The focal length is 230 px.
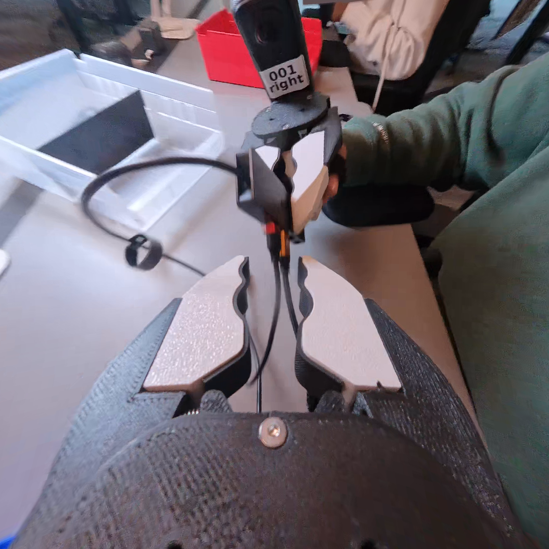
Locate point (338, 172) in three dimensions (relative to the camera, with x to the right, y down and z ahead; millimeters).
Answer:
(57, -91, 206)

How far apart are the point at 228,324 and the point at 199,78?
0.816m

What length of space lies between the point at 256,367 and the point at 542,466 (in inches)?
9.15

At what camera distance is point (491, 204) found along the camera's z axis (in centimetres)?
24.9

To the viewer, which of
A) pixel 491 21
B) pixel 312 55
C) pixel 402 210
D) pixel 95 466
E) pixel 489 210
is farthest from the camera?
pixel 491 21

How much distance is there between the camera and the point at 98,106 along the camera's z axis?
43.4 centimetres

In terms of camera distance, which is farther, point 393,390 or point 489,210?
point 489,210

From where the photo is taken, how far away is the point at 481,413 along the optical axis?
21.9cm

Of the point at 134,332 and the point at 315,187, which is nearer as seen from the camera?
the point at 315,187

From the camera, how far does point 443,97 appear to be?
0.329 metres

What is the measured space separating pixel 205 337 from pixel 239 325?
0.039 ft

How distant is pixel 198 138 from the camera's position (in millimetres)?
392

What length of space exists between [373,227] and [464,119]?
17.7cm

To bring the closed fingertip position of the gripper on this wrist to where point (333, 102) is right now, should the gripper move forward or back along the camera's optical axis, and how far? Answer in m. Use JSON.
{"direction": "forward", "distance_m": 0.399}

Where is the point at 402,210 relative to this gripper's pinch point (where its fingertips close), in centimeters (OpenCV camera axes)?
(19.3, -8.6, 20.1)

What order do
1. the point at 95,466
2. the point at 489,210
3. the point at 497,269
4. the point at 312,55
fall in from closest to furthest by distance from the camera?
the point at 95,466 < the point at 497,269 < the point at 489,210 < the point at 312,55

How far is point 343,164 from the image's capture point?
206mm

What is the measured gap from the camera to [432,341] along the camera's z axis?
26.4cm

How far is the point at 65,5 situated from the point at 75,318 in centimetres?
358.4

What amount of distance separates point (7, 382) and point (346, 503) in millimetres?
332

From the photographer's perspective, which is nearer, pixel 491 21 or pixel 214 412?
pixel 214 412

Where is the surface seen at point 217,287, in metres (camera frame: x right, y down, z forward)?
(-0.025, 0.006, 0.099)

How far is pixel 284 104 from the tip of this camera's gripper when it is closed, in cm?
17.3

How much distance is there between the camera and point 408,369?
0.221 feet

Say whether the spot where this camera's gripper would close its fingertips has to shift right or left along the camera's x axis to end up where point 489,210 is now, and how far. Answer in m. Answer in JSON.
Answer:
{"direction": "right", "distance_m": 0.233}

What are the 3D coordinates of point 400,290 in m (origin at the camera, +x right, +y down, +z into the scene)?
(0.161, 0.020, 0.295)

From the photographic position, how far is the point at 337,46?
0.749m
